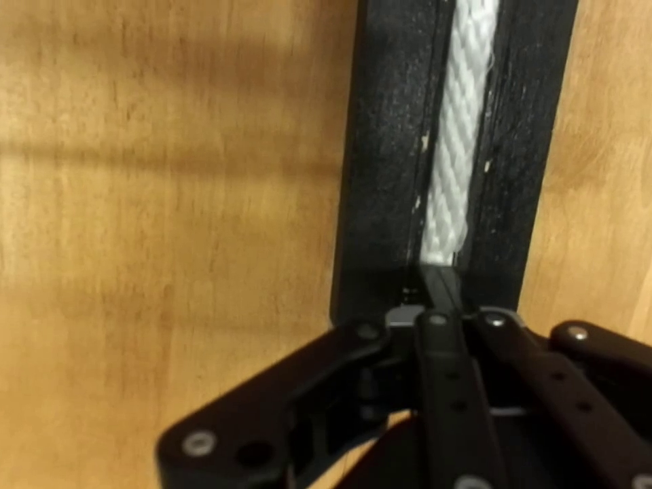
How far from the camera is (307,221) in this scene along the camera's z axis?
8.54 inches

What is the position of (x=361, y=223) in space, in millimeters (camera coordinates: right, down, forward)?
(12, -7, 160)

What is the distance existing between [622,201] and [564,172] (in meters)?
0.036

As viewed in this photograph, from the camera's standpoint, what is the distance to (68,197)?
20.2 centimetres

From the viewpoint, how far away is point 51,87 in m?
0.191

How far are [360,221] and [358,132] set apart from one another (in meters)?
0.028

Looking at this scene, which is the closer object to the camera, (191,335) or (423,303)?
(423,303)

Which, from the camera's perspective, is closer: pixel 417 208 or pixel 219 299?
pixel 417 208

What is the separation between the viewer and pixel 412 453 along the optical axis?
0.275ft

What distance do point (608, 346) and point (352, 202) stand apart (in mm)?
82

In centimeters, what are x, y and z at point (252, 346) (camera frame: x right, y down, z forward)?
(-3.3, 4.7, 22.9)

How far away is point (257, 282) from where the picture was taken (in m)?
0.222

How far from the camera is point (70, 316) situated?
215 mm

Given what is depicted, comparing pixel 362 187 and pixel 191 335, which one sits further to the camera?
pixel 191 335

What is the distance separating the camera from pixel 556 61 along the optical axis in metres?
0.154

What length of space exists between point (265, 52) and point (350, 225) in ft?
0.276

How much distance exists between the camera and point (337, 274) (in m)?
0.169

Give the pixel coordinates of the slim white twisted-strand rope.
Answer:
(460, 132)
